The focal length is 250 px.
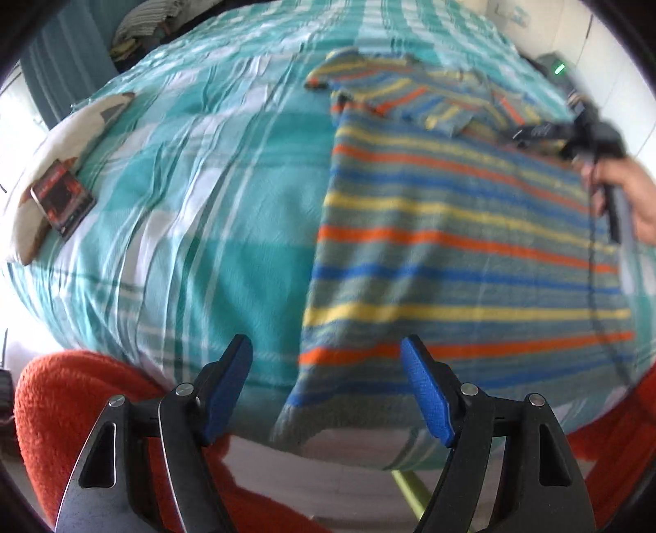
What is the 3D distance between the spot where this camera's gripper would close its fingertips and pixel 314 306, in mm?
21

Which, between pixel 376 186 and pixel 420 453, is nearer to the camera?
pixel 420 453

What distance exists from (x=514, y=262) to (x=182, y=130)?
352 millimetres

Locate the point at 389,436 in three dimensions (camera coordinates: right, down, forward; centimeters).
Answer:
(3.9, 10.1, 12.7)

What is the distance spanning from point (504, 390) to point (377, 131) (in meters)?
0.235

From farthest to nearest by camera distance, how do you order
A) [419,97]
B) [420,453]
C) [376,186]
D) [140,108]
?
[140,108], [419,97], [376,186], [420,453]

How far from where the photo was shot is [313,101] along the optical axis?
0.762 feet

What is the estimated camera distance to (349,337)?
134 millimetres

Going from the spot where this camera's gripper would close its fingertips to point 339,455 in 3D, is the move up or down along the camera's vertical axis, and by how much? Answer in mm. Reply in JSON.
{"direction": "down", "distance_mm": 82}

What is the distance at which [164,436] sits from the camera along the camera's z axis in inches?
1.88

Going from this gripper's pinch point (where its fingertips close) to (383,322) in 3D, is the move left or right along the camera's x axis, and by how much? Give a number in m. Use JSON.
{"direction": "right", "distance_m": 0.033}

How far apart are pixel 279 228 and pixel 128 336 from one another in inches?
5.56

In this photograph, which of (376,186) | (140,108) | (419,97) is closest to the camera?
(376,186)

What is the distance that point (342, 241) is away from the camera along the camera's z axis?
0.158 metres

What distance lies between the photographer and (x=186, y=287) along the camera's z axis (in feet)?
0.500

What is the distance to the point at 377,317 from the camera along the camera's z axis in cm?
13.8

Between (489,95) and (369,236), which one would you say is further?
(489,95)

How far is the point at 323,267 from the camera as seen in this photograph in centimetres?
15.2

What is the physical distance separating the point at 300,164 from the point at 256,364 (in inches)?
5.99

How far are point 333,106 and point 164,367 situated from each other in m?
0.279

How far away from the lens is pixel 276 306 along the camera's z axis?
0.485 feet

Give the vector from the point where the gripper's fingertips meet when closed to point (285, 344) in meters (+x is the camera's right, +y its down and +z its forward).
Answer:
(-0.023, 0.007, 0.010)

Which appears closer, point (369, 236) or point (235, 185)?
point (369, 236)

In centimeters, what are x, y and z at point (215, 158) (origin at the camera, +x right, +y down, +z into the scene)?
(-10.1, -10.3, 20.0)

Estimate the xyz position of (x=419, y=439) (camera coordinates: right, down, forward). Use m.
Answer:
(0.059, 0.105, 0.125)

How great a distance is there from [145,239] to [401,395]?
0.219m

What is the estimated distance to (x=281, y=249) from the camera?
16.0cm
